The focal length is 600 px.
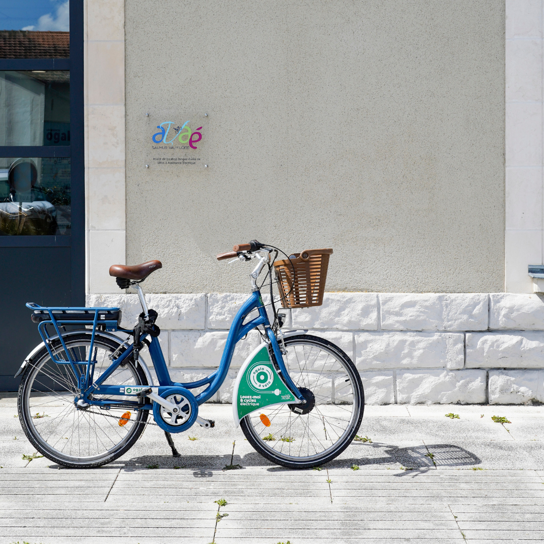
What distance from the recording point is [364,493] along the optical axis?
3.18 meters

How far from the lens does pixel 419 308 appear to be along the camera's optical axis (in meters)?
4.70

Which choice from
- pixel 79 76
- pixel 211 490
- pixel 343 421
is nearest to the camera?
pixel 211 490

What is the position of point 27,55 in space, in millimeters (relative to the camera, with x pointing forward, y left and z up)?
(4988, 2044, 1816)

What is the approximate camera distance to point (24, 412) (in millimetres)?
3545

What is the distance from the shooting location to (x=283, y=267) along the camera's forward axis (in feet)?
11.0

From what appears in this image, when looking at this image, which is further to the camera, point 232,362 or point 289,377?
point 232,362

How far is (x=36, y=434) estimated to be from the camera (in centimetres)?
356

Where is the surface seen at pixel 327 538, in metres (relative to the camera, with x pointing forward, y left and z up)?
(2.71, -0.25, -1.21)

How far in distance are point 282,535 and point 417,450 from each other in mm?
1402

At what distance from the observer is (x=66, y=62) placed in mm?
4879

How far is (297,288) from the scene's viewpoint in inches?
131

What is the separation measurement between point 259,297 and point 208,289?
130cm

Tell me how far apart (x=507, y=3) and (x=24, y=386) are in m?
4.44

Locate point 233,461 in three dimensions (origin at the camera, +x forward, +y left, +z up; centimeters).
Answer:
(367, 24, -117)

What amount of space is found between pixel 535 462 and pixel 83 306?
3.51 m

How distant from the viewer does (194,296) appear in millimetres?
4734

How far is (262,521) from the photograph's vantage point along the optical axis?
2875mm

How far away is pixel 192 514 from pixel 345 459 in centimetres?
114

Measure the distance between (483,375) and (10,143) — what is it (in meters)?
4.34

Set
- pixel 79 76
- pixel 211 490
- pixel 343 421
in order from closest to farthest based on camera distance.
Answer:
pixel 211 490
pixel 343 421
pixel 79 76

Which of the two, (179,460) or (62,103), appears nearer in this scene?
(179,460)

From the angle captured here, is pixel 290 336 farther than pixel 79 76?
No
